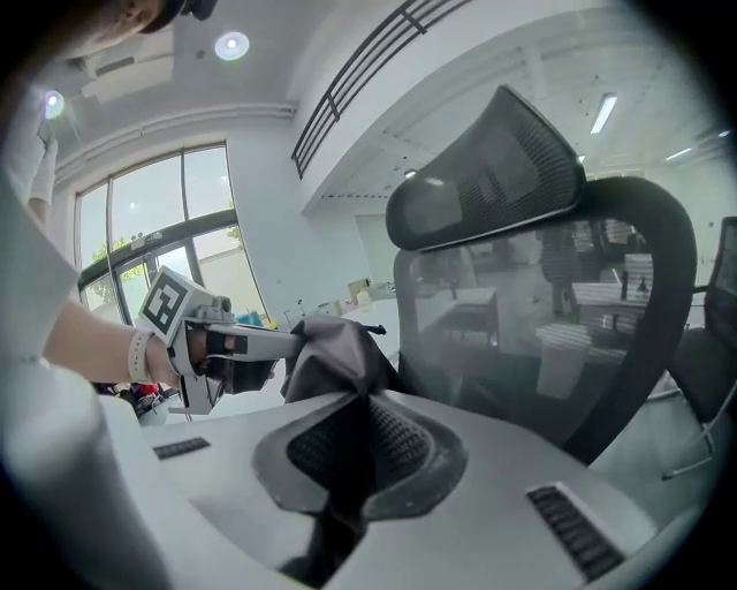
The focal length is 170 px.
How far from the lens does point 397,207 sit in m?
0.334

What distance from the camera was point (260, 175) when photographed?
2.606 meters

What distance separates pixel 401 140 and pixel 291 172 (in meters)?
2.280

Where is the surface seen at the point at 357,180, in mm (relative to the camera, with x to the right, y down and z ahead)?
(-197, -2293, 2918)

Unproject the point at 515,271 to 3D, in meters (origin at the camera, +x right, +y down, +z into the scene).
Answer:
(0.199, -0.040, 0.192)

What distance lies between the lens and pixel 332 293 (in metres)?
3.607

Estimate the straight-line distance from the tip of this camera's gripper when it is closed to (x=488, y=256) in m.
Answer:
0.260

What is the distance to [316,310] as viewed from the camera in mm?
2990

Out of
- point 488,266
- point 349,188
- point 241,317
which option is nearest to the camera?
point 488,266

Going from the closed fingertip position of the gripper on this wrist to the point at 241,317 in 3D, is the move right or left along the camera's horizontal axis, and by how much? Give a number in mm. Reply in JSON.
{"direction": "left", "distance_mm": 1491}

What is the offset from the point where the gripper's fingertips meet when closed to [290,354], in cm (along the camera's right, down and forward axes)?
(-8.4, 1.0, 8.5)

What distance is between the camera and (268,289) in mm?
2902

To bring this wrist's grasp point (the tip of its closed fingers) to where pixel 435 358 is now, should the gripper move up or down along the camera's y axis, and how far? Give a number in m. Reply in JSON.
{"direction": "down", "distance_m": 0.078}

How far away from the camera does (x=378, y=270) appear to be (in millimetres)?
4356

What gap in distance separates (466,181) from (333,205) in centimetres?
390.3

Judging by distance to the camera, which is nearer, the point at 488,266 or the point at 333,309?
the point at 488,266

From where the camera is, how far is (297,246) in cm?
315.4

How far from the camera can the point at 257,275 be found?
278.5 centimetres

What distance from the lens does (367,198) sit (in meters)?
3.962

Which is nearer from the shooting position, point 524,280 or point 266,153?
point 524,280

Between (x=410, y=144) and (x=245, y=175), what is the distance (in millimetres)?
2965

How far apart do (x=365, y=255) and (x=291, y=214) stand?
1840 mm

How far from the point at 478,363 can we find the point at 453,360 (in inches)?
2.26

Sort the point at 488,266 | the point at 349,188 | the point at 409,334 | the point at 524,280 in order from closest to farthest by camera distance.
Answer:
the point at 524,280, the point at 488,266, the point at 409,334, the point at 349,188

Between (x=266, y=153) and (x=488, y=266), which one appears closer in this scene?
(x=488, y=266)

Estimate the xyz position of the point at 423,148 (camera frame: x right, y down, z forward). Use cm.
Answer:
(88.0, -243.7, 217.8)

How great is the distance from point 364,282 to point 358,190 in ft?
6.802
